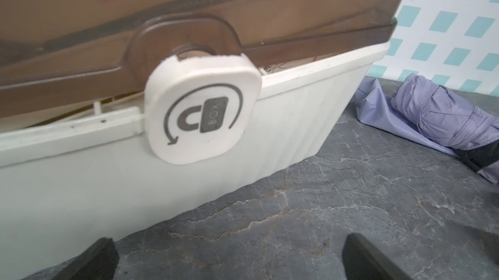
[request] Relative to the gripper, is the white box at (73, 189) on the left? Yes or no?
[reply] Yes.
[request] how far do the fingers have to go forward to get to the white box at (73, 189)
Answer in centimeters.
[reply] 2.0
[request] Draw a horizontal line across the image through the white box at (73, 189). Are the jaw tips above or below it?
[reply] Below.
